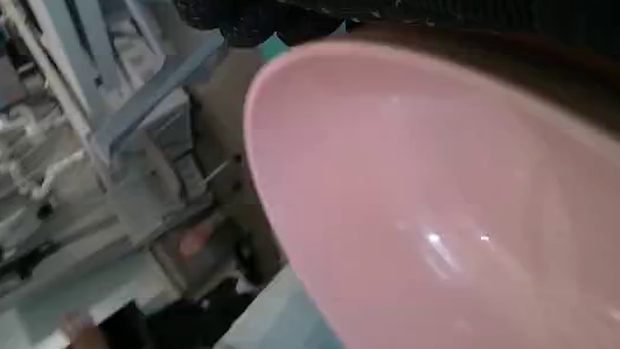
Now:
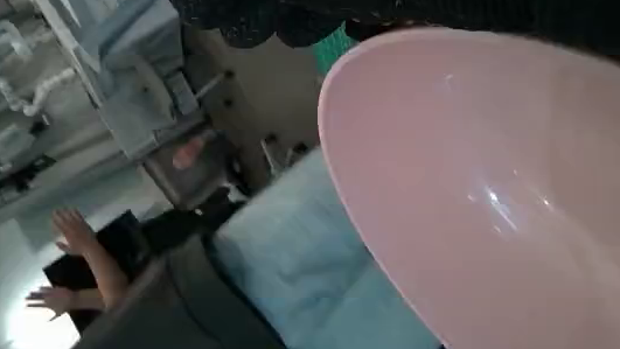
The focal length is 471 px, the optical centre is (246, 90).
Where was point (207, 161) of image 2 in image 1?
[215, 246]
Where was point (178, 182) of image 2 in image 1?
[185, 269]
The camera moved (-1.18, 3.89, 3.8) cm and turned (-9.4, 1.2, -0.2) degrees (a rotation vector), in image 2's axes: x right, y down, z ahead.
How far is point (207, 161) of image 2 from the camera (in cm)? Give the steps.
Match in image 1: (215, 246)
Lens distortion: small
With the camera's turn undone = (215, 246) rotated by (9.4, -1.2, 0.2) degrees = (206, 164)
Shift in y = 164 - 161 = 3 px, too small to triangulate
Estimated depth: about 387.6 cm
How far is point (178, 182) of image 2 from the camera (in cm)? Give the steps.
Match in image 1: (185, 269)
Lens distortion: small
With the camera's turn undone = (185, 269) rotated by (9.4, -1.2, 0.2) degrees = (178, 185)
Shift in y = 185 - 182 = 3 px, too small to triangulate
Estimated depth: about 386.8 cm
